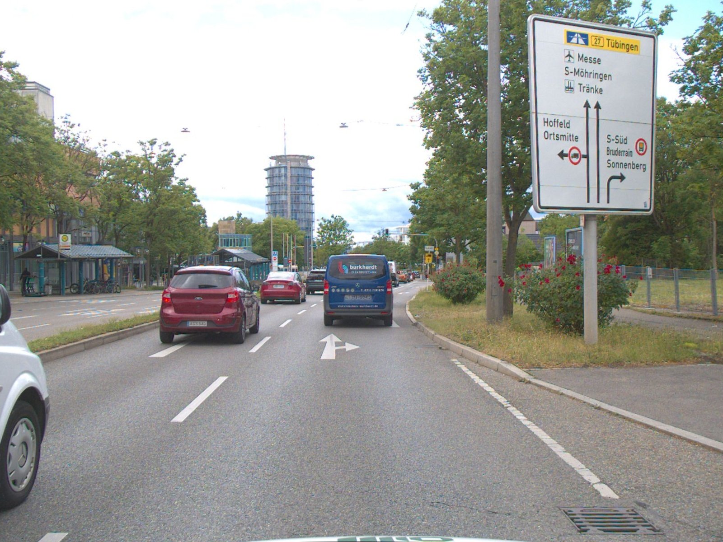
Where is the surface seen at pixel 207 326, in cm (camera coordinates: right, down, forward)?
(-289, 99, 1367)

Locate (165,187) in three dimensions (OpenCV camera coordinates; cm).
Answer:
(-1803, -730, 6685)

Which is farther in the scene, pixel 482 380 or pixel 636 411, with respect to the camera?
pixel 482 380

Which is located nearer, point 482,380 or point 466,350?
point 482,380

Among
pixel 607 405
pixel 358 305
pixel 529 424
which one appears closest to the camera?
pixel 529 424

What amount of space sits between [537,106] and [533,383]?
442 cm

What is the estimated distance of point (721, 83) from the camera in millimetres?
15294

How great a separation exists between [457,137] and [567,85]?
570 cm

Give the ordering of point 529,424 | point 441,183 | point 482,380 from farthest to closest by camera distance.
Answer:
point 441,183
point 482,380
point 529,424

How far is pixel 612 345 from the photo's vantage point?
1063 centimetres

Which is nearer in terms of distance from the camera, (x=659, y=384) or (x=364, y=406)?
(x=364, y=406)

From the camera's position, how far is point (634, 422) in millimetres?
7118

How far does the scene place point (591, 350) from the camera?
1143 centimetres

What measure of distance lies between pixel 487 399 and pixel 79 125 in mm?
58716

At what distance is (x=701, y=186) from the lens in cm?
1609

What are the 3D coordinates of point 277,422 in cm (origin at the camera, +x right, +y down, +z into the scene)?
(-83, 144, 724)

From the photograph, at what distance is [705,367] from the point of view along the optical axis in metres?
10.0

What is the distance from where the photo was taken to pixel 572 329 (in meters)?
14.5

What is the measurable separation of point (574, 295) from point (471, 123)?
18.0ft

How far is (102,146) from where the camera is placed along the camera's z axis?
6223 centimetres

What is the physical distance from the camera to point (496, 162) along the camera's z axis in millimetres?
16434

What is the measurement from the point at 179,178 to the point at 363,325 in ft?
189

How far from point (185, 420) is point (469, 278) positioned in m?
21.1
